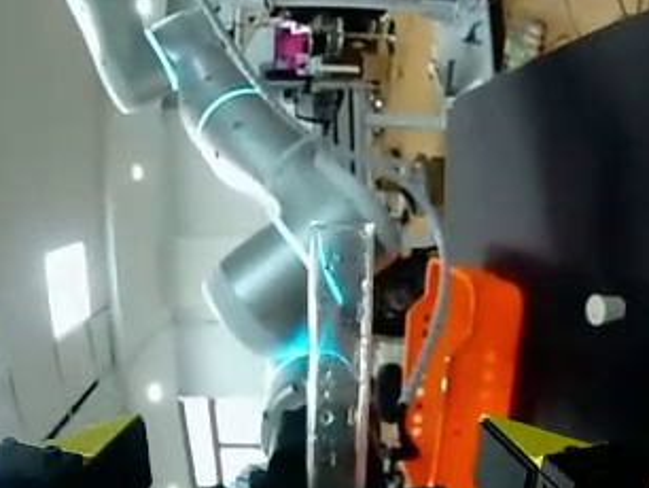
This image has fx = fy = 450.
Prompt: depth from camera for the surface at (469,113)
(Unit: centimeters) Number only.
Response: 58.2

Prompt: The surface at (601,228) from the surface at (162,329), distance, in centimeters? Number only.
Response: 518.4

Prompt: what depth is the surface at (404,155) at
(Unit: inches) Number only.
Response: 141.2

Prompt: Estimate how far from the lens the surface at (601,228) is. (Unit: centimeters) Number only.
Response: 31.3

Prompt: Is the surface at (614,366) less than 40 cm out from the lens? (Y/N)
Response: Y.

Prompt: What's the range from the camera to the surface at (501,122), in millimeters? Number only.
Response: 487

